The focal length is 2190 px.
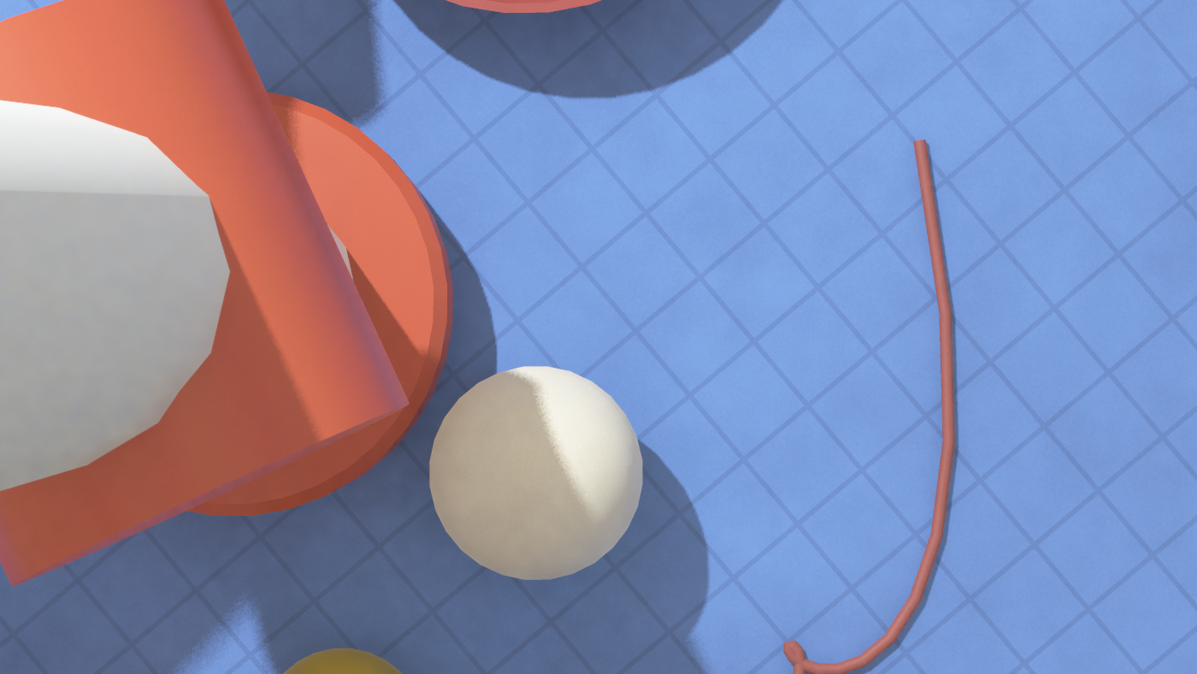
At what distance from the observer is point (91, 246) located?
404mm

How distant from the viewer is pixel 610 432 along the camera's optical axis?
66.3cm

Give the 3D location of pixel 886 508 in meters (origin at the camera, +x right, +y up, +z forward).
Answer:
(0.094, -0.056, 0.716)

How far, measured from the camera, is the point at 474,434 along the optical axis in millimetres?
658

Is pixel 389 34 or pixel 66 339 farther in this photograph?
pixel 389 34

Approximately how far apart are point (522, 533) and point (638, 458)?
0.045m

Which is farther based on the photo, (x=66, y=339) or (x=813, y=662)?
(x=813, y=662)

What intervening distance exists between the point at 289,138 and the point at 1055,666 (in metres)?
0.301

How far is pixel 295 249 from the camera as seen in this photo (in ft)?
1.625

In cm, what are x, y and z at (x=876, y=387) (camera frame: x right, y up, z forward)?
(9.1, -1.6, 71.6)

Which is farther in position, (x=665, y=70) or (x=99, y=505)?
(x=665, y=70)

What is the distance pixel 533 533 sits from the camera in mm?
653

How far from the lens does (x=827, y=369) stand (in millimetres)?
716

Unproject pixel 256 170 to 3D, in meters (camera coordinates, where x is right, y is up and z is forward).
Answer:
(-0.078, 0.038, 0.495)

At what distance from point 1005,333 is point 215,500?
261 mm

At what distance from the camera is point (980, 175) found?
28.22 inches

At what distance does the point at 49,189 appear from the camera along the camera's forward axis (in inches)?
15.50

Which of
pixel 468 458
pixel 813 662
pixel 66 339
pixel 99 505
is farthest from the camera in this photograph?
pixel 813 662

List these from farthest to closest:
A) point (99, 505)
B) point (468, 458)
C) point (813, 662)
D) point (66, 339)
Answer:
point (813, 662) → point (468, 458) → point (99, 505) → point (66, 339)

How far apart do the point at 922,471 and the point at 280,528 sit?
211mm

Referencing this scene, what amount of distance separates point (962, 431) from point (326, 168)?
8.79 inches

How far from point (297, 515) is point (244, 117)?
244 millimetres

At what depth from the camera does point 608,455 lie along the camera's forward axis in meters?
0.659
